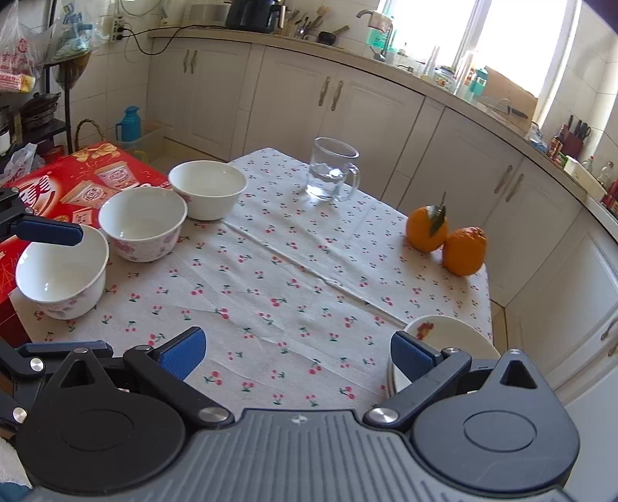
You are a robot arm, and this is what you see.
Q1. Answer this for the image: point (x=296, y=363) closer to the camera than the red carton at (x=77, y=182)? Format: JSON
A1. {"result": true}

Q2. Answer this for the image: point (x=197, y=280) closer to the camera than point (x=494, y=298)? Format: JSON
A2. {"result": true}

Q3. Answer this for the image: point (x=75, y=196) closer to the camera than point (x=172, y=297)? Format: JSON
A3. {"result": false}

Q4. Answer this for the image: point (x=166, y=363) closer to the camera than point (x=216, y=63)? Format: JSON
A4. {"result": true}

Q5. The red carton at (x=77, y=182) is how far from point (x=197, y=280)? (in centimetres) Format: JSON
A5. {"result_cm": 37.5}

